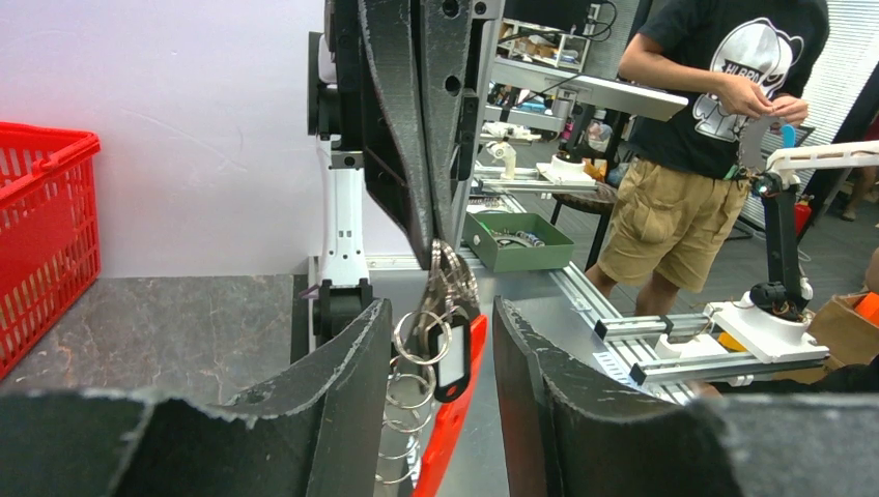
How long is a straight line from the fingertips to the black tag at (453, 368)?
Something like 0.065 meters.
